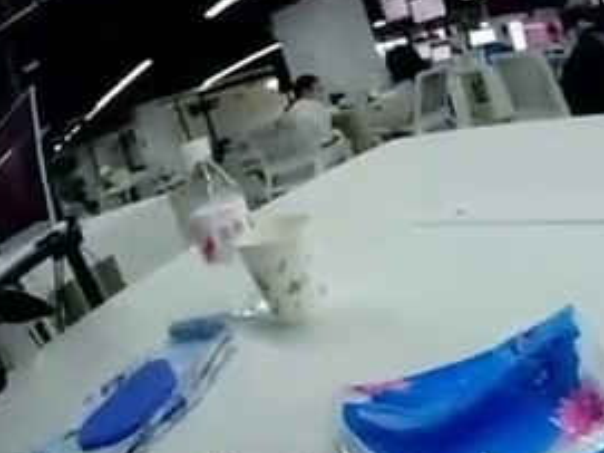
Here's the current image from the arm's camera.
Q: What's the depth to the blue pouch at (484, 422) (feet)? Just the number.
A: 0.6
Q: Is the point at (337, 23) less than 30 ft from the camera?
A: yes
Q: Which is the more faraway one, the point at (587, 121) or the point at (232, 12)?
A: point at (232, 12)
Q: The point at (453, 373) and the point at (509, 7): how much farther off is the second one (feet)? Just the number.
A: 8.6
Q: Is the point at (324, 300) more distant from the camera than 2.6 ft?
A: no
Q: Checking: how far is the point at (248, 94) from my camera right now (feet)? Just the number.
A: 17.6
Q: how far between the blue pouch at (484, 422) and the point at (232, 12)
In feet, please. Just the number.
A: 19.1
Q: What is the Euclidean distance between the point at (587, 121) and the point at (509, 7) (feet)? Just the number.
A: 8.7
